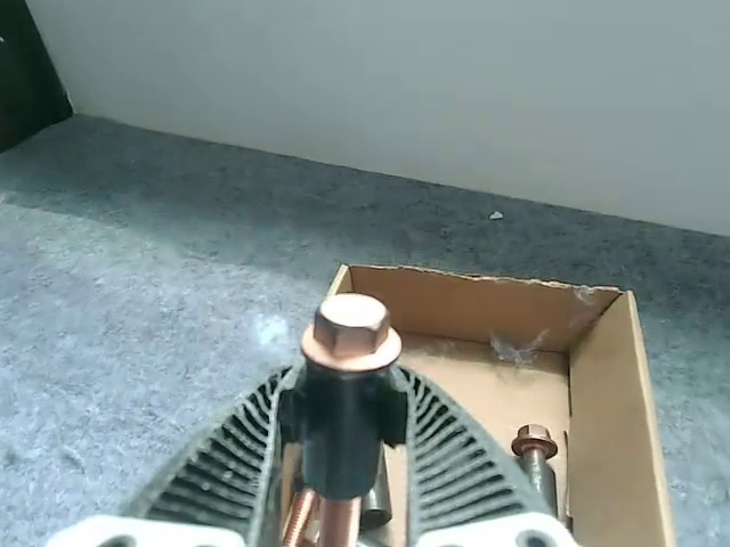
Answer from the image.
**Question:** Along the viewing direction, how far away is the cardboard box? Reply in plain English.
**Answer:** I'd estimate 27.6 centimetres.

